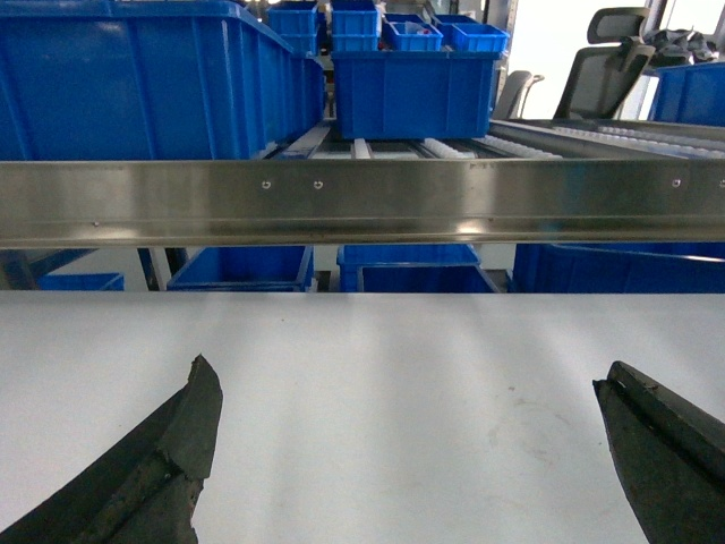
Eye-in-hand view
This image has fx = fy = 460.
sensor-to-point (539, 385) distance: 18.3 in
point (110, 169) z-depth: 19.2 in
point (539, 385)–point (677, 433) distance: 16.2 in
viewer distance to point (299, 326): 21.4 in
